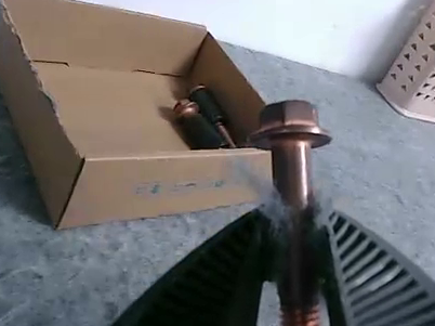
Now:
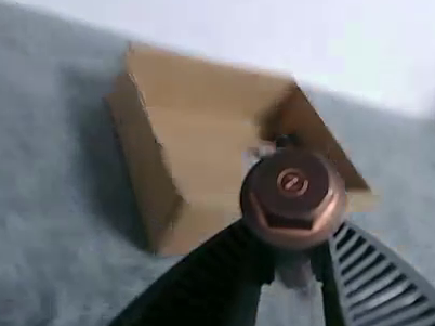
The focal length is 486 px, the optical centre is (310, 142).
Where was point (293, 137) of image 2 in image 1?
[208, 91]
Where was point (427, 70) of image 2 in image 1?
[350, 22]
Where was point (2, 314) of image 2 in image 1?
out of view
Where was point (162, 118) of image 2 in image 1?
[57, 76]
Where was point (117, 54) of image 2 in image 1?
out of view
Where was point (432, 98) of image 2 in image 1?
[355, 51]
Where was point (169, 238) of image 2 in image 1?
[72, 209]
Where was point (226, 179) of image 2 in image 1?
[139, 141]
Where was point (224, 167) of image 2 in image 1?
[136, 128]
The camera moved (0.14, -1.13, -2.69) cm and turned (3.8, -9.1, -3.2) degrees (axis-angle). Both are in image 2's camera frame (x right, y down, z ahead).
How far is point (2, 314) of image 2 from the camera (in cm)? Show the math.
Match in image 1: out of view, so can't triangulate
Estimated depth ≈ 22.0 cm
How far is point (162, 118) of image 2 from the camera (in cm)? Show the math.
Match in image 1: (57, 76)
Lens distortion: small
Corrected for the turn = (57, 76) rotated by (-3.8, 9.1, 3.2) degrees = (153, 101)
Shift in y = 101 - 118 = -17 px
Pixels from centre = 101 - 142 = -41 px
Depth = (focal length * move down - pixels from centre * move ahead) / shift = (486 * (-1.13) - (-41) * (-2.69)) / (-17) = (-549.18 - 110.29) / (-17) = -659.47 / (-17) = 38.8 cm
